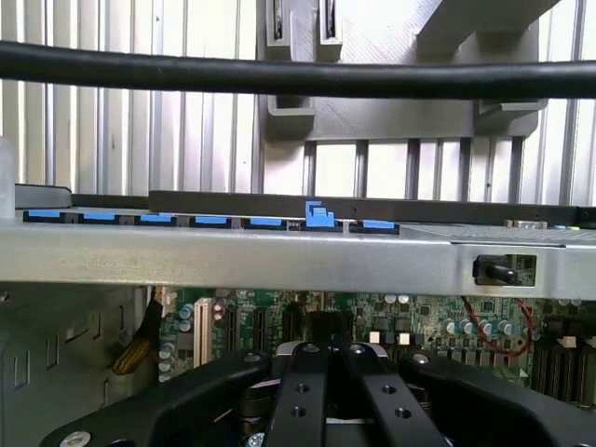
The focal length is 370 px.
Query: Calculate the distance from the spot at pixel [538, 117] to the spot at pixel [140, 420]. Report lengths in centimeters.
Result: About 32.4 centimeters, straight-line.
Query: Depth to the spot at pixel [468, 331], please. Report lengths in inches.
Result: Maybe 10.2 inches.
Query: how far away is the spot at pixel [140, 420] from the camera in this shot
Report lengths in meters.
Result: Maybe 0.077 meters.
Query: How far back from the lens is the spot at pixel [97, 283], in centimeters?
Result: About 11.2 centimeters.
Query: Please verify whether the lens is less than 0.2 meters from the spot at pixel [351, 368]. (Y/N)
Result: Y.
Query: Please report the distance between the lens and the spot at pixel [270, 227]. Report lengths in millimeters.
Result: Estimated at 133 millimeters.
